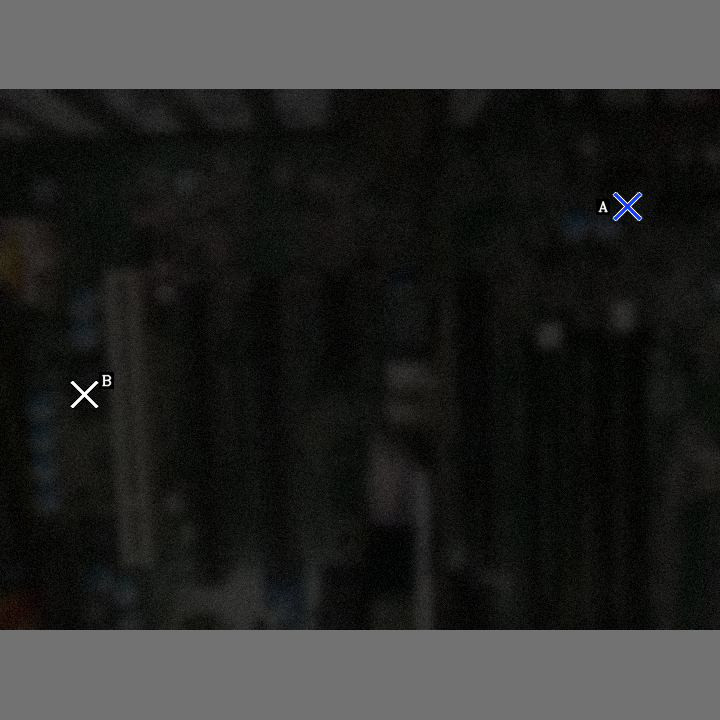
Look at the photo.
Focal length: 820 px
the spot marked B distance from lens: 243 mm
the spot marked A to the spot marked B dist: 173 mm
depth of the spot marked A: 245 mm
